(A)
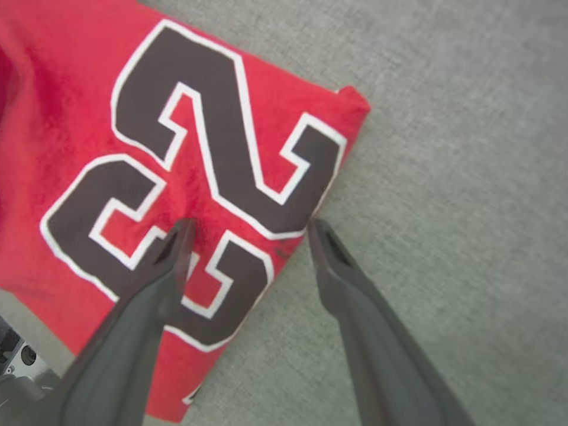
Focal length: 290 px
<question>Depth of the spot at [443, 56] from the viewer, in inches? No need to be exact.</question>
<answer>5</answer>
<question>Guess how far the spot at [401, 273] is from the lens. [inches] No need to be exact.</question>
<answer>5</answer>
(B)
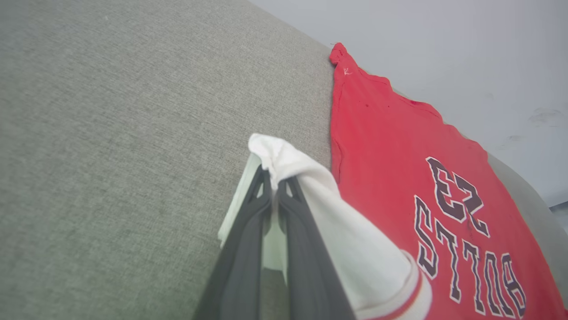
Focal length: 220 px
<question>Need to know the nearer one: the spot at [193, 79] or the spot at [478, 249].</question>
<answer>spot at [193, 79]</answer>
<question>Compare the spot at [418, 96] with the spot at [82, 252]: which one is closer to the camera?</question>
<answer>spot at [82, 252]</answer>
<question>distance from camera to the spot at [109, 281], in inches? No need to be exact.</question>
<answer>4</answer>
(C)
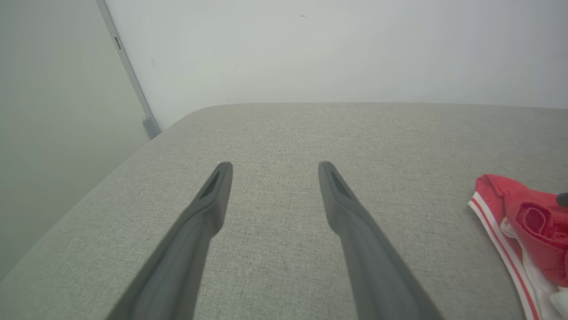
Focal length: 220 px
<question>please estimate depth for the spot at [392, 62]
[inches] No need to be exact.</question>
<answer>23</answer>
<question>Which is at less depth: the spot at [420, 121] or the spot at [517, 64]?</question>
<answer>spot at [420, 121]</answer>
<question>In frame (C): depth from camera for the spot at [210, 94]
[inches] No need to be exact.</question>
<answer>30</answer>
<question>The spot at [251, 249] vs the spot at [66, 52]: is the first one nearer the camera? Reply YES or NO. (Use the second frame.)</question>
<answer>YES</answer>
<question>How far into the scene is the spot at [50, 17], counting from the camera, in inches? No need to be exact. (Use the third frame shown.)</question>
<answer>20</answer>
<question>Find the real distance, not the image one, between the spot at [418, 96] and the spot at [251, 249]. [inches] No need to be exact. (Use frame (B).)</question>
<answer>29</answer>
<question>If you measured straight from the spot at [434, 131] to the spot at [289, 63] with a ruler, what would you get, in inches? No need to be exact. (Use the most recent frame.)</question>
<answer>18</answer>
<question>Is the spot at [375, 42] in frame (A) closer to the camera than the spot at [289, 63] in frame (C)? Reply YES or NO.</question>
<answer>YES</answer>
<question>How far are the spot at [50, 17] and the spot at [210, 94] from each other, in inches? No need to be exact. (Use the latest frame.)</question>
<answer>18</answer>
